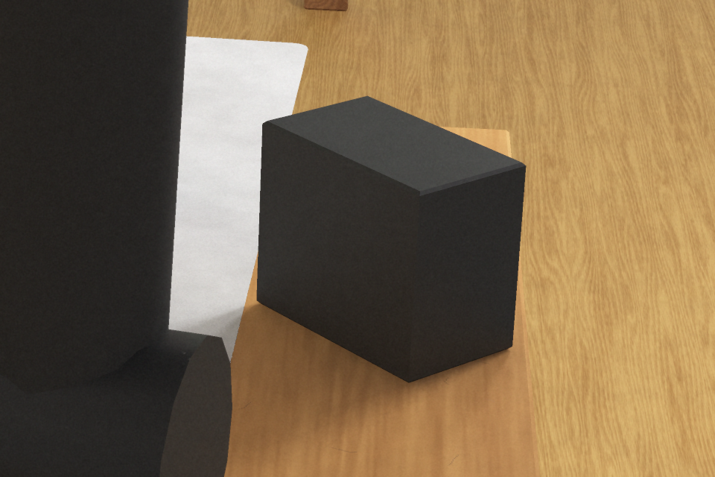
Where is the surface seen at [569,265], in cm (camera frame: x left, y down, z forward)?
(-29.7, 3.8, 368.9)

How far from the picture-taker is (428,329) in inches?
45.00

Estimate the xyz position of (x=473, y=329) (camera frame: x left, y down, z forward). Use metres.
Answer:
(-0.051, 0.040, 1.163)

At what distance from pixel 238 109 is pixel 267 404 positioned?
0.363 m

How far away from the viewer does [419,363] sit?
3.762 feet

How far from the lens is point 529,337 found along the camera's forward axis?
3460 millimetres

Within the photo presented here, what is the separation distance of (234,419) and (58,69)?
41.9 cm

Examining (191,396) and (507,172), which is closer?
(191,396)

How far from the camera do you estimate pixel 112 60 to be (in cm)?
71.0

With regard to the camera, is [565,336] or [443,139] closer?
[443,139]

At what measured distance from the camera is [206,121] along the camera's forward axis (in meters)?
1.436

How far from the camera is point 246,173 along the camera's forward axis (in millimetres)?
1368

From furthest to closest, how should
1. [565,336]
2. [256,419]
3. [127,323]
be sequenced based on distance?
[565,336], [256,419], [127,323]

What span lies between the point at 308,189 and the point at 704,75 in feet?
11.059

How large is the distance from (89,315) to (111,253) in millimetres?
19

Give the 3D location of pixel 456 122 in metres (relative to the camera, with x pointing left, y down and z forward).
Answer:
(-0.159, -0.185, 4.205)

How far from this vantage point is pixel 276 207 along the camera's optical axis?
3.905ft

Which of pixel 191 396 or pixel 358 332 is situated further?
pixel 358 332

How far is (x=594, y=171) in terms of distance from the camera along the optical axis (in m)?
4.031

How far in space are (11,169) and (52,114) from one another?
0.021m

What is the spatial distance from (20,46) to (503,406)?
1.523 feet

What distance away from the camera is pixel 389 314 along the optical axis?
3.758 feet

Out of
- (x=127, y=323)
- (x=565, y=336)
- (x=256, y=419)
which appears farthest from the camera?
(x=565, y=336)
